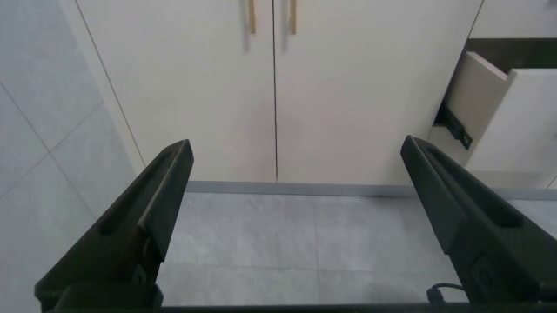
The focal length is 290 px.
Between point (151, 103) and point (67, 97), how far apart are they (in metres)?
0.18

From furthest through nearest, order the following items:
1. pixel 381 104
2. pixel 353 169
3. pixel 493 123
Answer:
pixel 353 169 → pixel 381 104 → pixel 493 123

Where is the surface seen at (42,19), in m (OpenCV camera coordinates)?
(-0.465, -0.280, 0.551)

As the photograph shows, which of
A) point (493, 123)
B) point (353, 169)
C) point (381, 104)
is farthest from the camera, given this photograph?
point (353, 169)

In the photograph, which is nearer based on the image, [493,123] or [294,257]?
[493,123]

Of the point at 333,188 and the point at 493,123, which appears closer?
the point at 493,123

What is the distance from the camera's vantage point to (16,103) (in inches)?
20.05

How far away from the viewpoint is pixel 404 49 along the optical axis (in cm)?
61.4

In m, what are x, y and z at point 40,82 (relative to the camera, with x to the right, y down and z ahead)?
(-0.471, -0.156, 0.554)

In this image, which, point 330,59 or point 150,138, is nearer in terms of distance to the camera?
point 330,59

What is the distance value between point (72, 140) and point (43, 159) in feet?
0.28

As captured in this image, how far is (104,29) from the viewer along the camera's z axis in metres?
0.62

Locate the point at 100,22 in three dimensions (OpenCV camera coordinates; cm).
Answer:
(-38.8, -30.5, 61.3)

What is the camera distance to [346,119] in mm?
747

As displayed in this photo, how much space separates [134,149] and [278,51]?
53.8 cm

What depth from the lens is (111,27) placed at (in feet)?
2.03

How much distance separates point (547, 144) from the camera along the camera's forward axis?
0.59 meters

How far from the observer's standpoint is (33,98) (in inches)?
21.32

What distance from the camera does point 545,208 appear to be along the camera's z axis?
926 millimetres

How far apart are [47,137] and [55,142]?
21 millimetres

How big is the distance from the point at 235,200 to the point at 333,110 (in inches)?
20.28

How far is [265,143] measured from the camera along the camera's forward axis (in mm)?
819

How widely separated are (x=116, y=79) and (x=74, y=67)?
90mm
